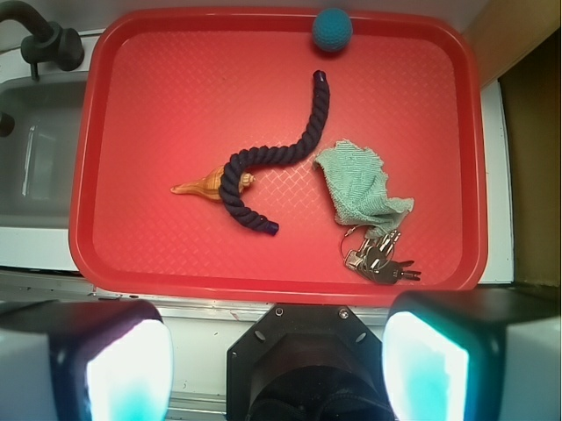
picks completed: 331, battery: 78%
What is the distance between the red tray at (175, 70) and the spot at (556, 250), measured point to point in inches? About 16.6in
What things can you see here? I can see a tray holding a rope, a shell, a cloth, a bunch of keys and a blue ball, with a sink and tap beside it and the gripper at the bottom.
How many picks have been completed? 331 picks have been completed.
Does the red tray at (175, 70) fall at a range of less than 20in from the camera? Yep
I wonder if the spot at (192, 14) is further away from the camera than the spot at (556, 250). Yep
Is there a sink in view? Yes, there is a sink at the left side of the photo.
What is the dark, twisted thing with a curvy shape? It is a piece of dark rope.
